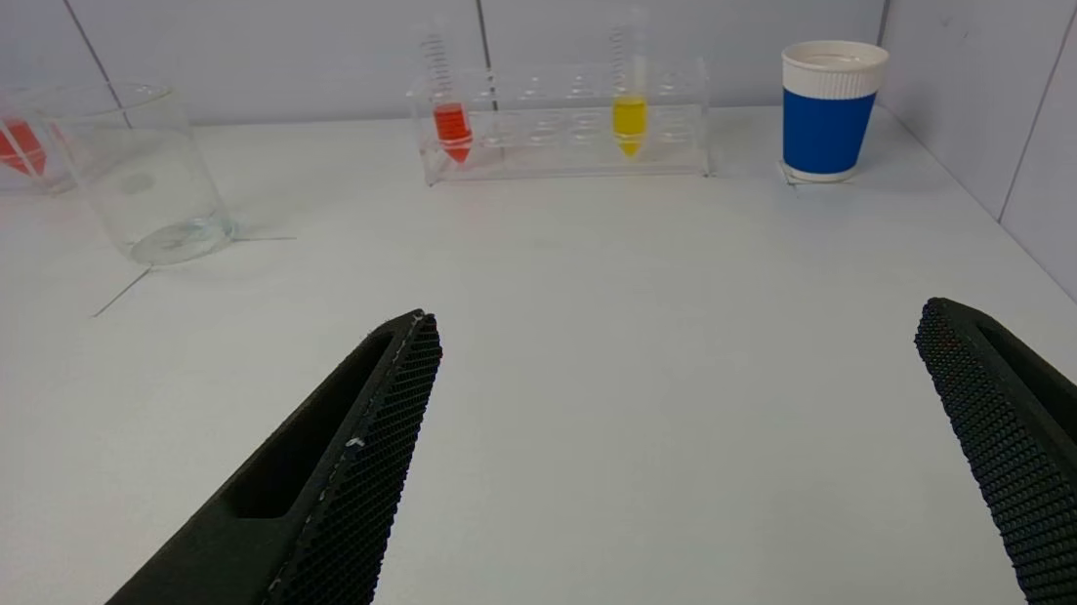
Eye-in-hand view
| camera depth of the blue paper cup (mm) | 443 |
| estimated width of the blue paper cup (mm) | 63 |
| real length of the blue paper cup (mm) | 107 |
